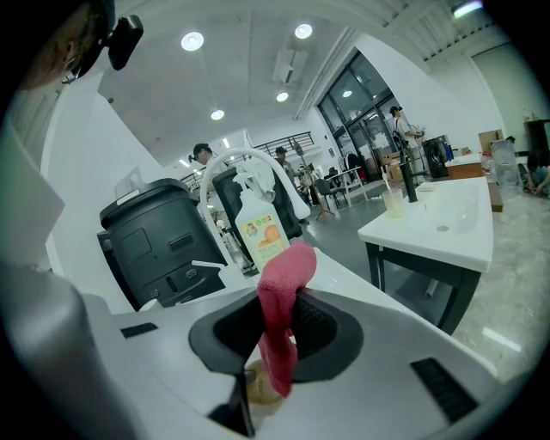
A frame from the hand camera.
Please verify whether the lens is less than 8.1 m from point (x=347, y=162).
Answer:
yes
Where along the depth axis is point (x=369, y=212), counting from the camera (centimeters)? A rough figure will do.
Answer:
approximately 205 cm
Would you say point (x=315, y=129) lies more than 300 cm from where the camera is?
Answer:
yes
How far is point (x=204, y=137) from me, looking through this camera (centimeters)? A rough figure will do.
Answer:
approximately 463 cm
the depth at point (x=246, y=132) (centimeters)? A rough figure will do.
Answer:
approximately 517 cm
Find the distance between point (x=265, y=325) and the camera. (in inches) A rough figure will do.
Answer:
approximately 3 in
